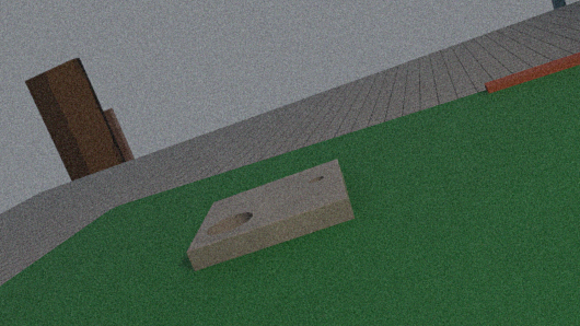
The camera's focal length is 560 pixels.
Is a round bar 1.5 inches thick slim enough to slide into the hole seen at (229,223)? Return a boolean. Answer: False
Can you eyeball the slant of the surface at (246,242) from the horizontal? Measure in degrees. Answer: 90
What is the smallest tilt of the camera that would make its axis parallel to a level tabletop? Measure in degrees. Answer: 11
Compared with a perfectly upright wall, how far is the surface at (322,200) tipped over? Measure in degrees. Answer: 88
